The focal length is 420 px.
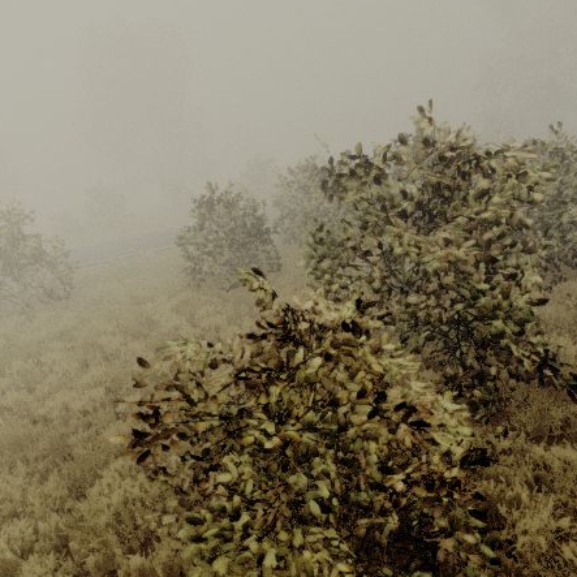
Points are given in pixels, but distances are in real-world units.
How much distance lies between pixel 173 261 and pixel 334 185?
11244mm

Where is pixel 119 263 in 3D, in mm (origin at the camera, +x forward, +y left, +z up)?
(17504, 7156, 1014)

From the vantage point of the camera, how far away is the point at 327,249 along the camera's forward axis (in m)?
6.64

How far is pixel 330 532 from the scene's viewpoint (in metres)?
2.63

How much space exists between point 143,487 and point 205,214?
8401 millimetres

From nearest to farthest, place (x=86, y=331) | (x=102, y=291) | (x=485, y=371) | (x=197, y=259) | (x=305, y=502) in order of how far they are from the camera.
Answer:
(x=305, y=502) < (x=485, y=371) < (x=86, y=331) < (x=197, y=259) < (x=102, y=291)

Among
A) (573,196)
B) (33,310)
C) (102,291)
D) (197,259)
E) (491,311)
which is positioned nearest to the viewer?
(491,311)

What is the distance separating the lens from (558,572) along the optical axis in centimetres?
326

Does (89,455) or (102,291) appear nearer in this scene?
(89,455)

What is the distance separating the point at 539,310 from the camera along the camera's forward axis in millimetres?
7840

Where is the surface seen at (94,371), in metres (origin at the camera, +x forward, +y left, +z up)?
(7.85, 3.71, -1.60)

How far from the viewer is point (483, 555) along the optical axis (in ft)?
12.6

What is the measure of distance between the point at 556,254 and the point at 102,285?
501 inches

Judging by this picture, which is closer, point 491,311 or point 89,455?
point 491,311

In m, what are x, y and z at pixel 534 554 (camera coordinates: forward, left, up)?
(3.46, -2.06, -2.23)

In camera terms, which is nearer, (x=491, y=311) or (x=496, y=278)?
(x=491, y=311)

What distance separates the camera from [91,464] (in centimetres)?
532

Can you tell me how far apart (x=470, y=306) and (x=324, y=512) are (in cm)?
313
